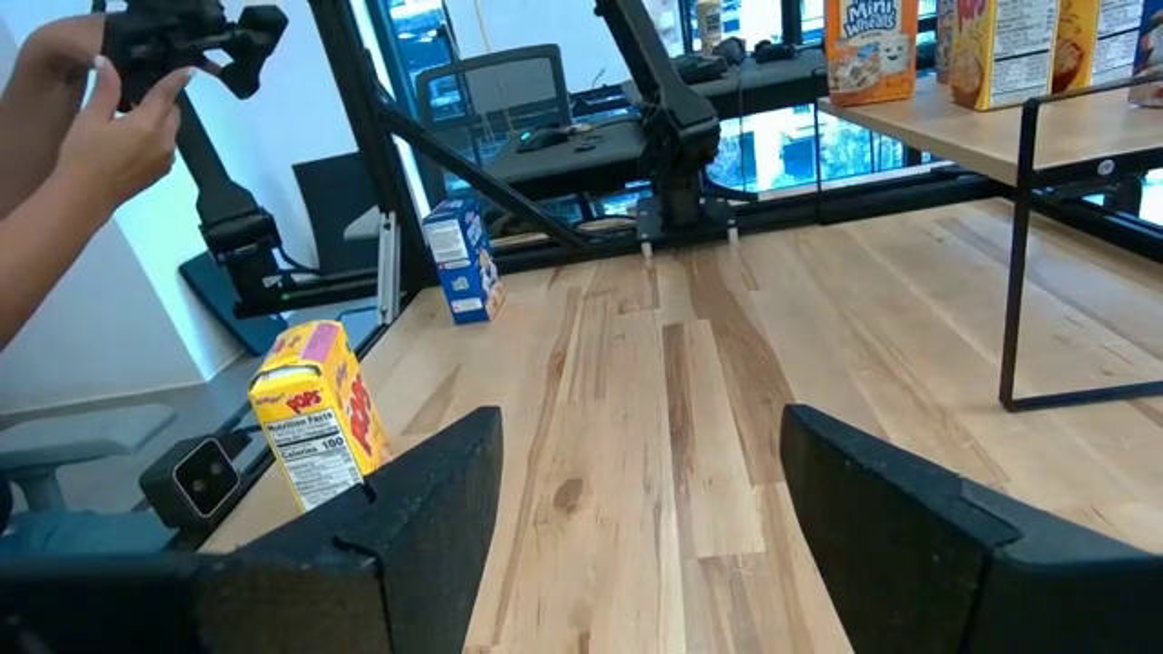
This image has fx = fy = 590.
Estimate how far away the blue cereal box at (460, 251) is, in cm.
62.3
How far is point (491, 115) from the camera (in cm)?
181.7
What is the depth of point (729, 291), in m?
0.597
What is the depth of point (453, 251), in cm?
61.1
